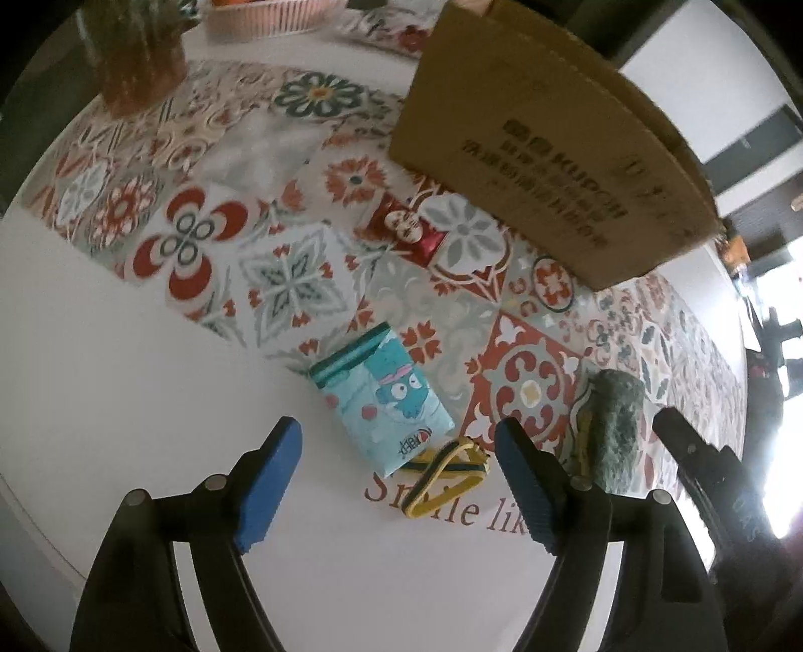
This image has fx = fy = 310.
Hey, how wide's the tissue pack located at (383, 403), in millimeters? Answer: roughly 50 millimeters
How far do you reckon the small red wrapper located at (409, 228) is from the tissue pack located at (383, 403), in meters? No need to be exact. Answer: roughly 0.11 meters
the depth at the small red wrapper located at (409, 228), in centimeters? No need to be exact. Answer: roughly 20 centimeters
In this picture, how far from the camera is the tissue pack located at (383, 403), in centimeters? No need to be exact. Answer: roughly 16 centimeters
